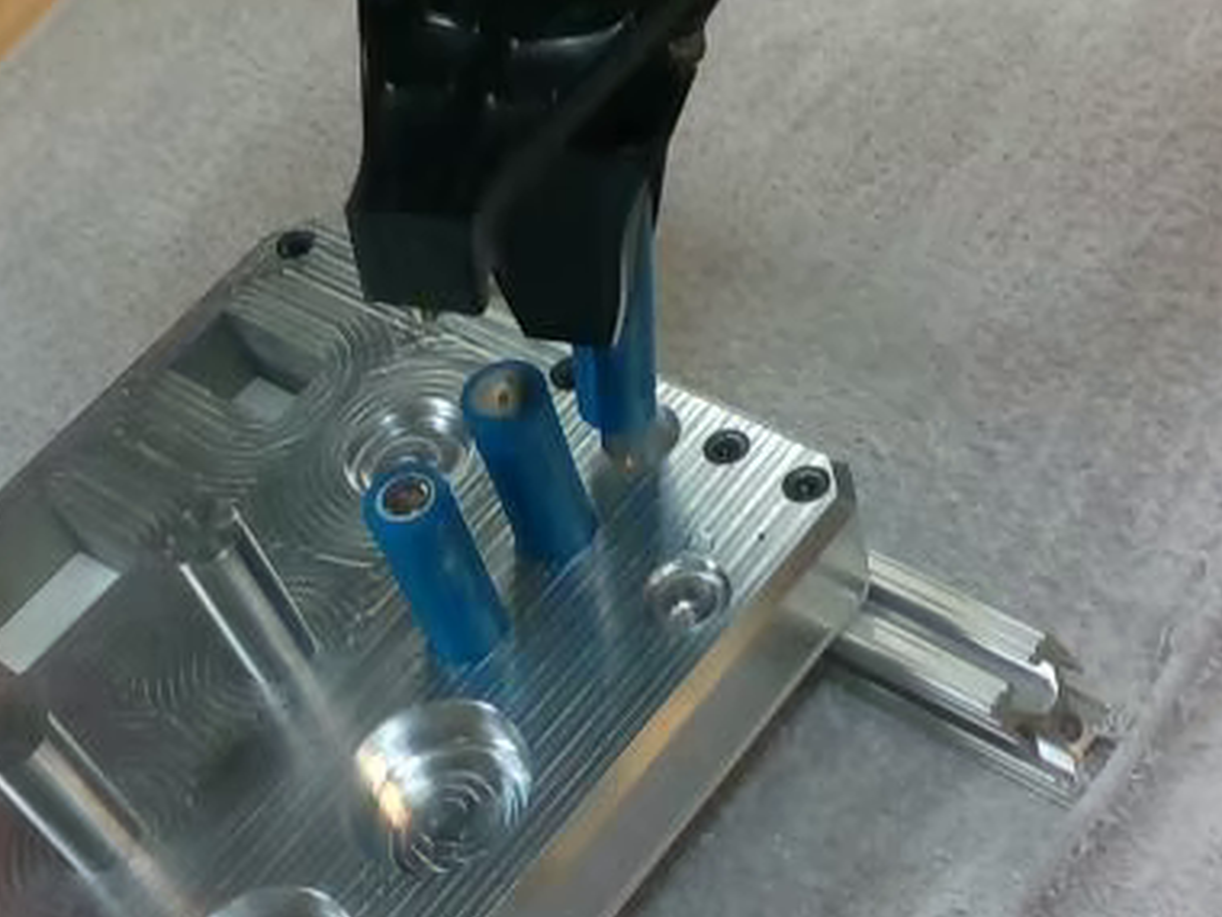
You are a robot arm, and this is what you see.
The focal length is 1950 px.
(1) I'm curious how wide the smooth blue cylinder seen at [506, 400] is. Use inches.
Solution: 0.7in
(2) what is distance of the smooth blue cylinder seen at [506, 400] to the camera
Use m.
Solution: 0.396m
